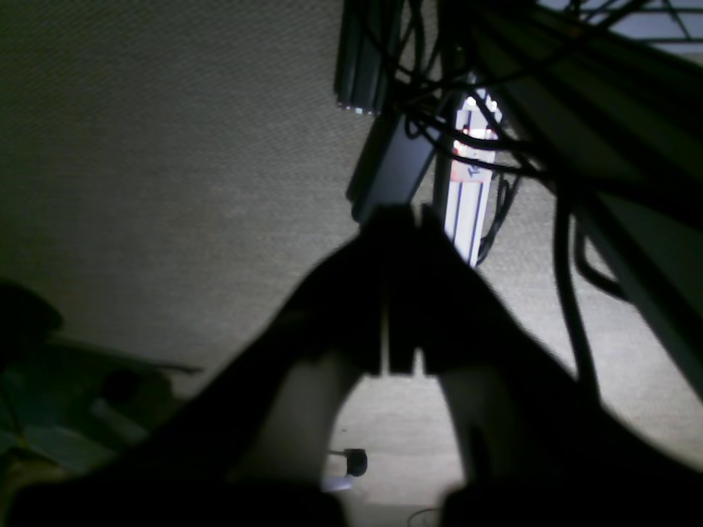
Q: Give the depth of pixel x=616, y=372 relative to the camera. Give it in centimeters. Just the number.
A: 88.8
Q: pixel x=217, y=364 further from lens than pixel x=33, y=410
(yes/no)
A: no
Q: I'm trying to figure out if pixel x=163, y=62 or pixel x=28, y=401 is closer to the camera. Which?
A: pixel x=163, y=62
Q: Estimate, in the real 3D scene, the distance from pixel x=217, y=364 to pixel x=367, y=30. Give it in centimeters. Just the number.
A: 80.0
